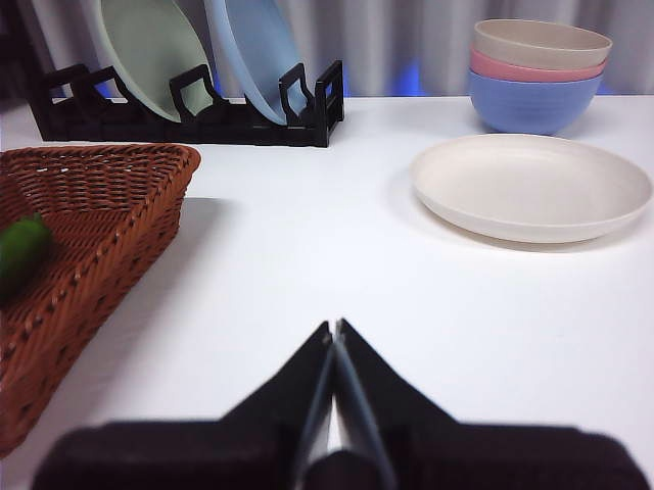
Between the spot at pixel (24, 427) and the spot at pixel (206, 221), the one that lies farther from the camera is the spot at pixel (206, 221).
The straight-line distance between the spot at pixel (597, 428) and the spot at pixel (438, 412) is 19.5 cm.
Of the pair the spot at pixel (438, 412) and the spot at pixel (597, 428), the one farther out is the spot at pixel (597, 428).
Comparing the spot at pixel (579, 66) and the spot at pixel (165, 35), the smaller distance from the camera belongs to the spot at pixel (579, 66).
